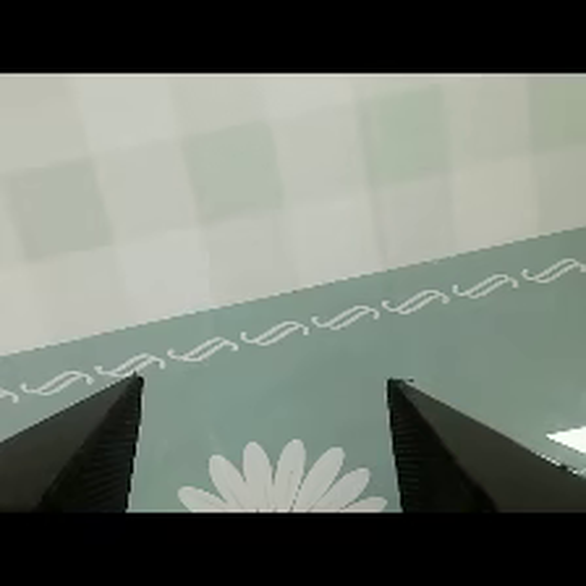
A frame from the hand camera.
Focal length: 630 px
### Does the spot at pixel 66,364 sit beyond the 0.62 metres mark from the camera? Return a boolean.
False

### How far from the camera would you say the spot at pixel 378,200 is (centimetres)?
29.1 centimetres

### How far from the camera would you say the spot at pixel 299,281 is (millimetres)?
296 millimetres

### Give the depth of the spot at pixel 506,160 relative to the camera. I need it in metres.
0.294 metres

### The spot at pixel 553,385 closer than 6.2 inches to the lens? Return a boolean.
False

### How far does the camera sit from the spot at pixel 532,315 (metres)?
0.314 metres

